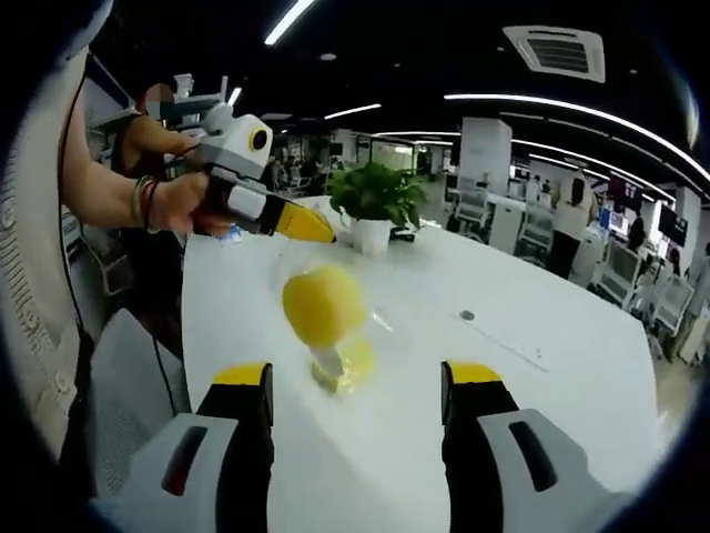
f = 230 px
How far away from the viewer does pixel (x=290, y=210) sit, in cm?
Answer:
Close to 18 cm.
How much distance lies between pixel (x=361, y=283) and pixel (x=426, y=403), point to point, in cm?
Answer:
Around 39 cm, point to point.
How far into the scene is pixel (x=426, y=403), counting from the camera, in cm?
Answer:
That's 31 cm.
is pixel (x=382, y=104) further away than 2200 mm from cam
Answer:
yes
